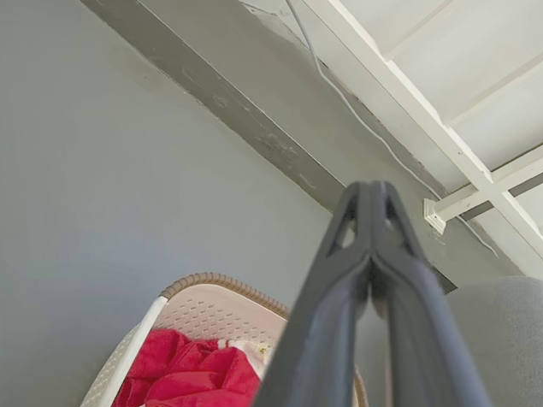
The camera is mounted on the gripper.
Straight-line distance, the surface at (179, 236) to the surface at (209, 240): 4.7 centimetres.
Of the surface at (209, 240) and the surface at (88, 242), the one sitting further away is the surface at (209, 240).
The distance between the lens and the surface at (144, 229) is 59.3 centimetres.
The straight-line distance between the surface at (88, 242) and the surface at (144, 229) is 7.0 centimetres.
The surface at (290, 290) sits 69.8 centimetres from the camera.
